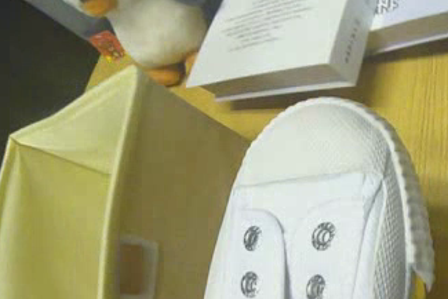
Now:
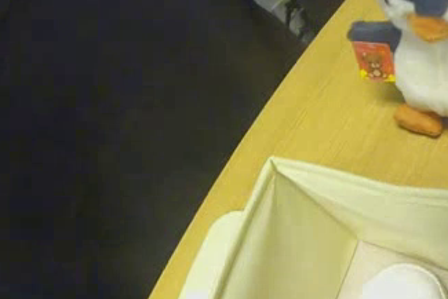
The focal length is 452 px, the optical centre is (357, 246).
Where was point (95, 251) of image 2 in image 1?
hidden
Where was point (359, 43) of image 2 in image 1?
[91, 38]
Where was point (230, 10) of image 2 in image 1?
[54, 51]
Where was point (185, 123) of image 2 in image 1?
hidden
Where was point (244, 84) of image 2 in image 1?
hidden
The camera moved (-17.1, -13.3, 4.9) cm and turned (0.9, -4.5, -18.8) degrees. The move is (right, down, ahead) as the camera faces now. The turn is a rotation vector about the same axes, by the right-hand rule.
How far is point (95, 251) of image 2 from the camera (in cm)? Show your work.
Match in image 1: hidden, so can't triangulate
Estimated depth ≈ 77.2 cm
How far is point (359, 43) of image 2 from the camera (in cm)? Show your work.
Match in image 1: (91, 38)
Lens distortion: too large to triangulate
Estimated depth ≈ 37.3 cm
